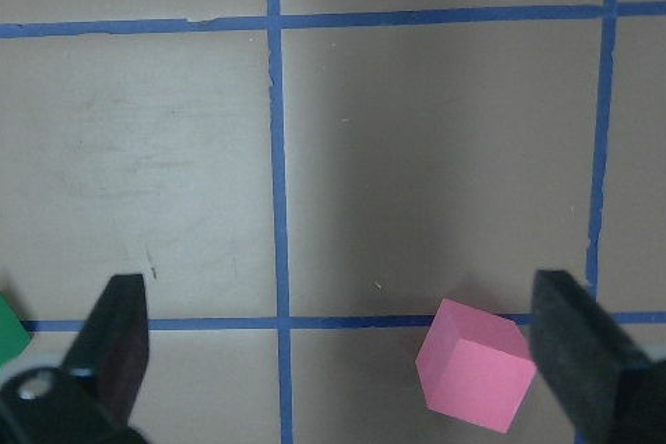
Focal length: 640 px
<question>How wide does the hand have to open to take the pink cube?
A: 370 millimetres B: 176 millimetres C: 84 millimetres</question>
<answer>C</answer>
